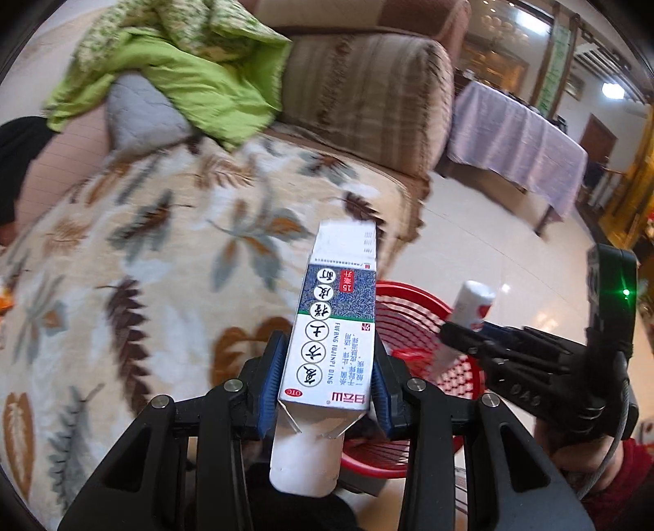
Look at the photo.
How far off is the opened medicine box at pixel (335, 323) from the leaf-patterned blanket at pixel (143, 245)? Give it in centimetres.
31.5 centimeters.
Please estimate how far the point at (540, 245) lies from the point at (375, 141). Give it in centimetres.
158.3 centimeters.
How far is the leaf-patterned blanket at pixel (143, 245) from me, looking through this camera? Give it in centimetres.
27.8 centimeters.
